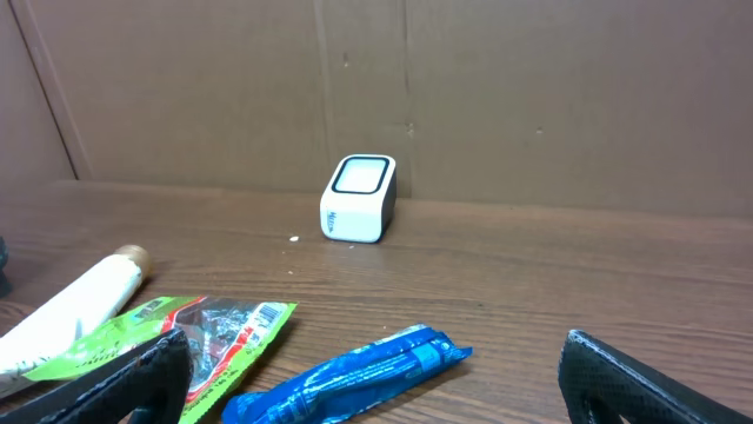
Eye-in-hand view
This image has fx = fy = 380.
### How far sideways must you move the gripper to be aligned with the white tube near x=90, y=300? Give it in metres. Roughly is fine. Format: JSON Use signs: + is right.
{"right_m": -0.29}

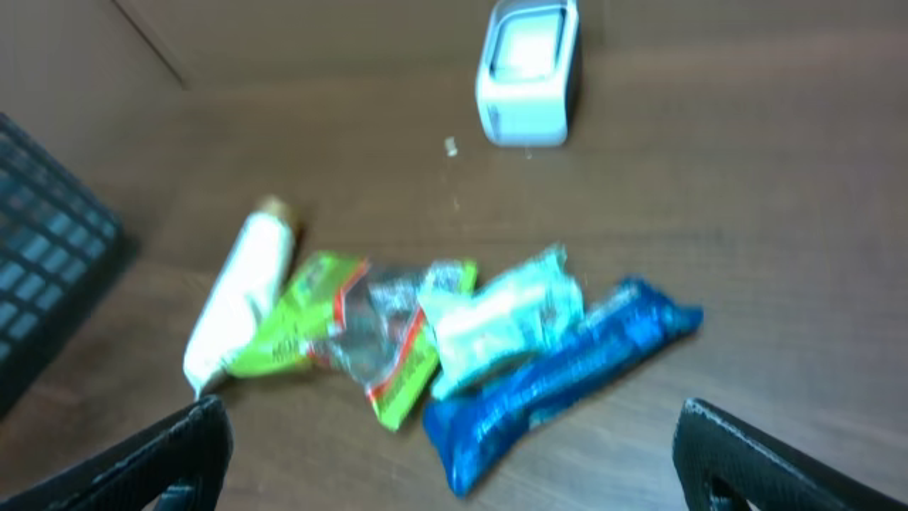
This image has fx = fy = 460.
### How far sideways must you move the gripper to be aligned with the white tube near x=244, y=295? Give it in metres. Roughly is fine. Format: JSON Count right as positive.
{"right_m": -0.19}

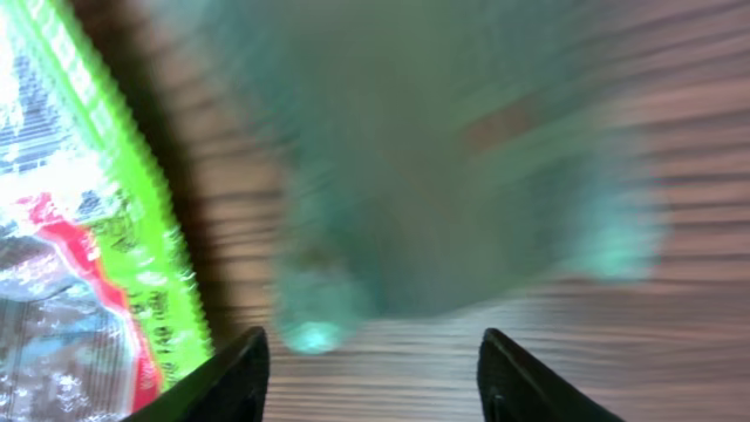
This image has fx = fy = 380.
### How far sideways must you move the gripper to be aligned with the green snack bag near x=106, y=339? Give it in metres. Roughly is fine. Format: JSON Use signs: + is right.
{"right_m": -0.09}

